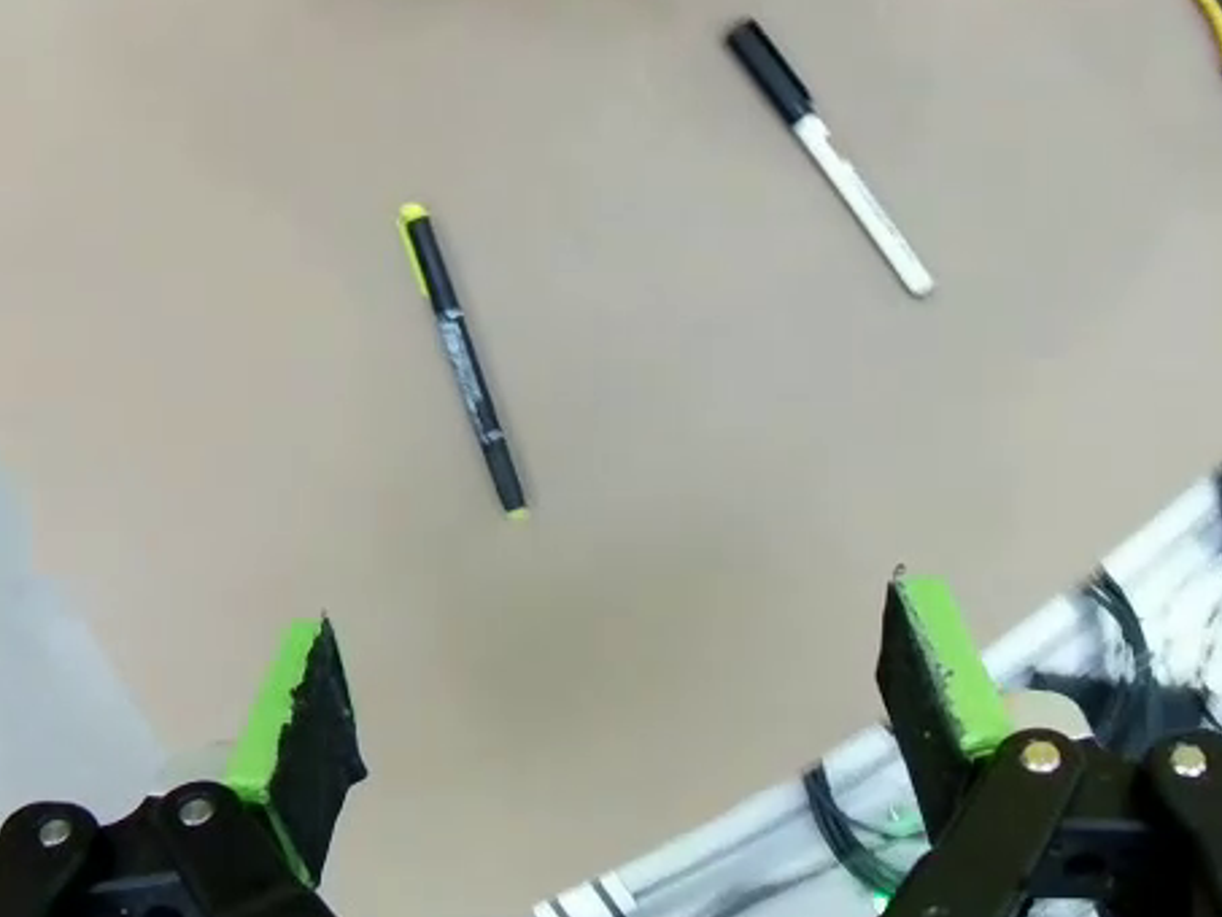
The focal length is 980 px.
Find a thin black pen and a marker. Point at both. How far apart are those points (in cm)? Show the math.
Thin black pen: at (465, 360), depth ≈ 39.6 cm
Marker: at (832, 157), depth ≈ 39.4 cm
Difference in the image plane ≈ 17.4 cm
Depth difference = 39.6 - 39.4 = 0.2 cm
Distance = √(difference in the image plane² + depth difference²) = √(17.4² + 0.2²) = 17.4 cm
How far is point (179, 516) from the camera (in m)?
0.406
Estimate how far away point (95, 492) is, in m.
0.408
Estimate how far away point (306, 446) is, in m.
0.405
